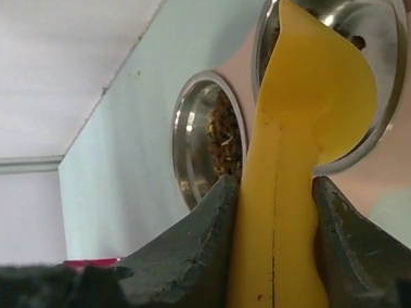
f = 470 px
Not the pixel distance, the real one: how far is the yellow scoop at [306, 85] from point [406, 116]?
3.1 inches
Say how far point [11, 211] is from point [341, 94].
42.0 inches
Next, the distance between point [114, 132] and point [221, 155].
16.1 inches
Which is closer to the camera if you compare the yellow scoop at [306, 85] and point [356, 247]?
Point [356, 247]
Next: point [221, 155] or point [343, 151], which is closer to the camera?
Point [343, 151]
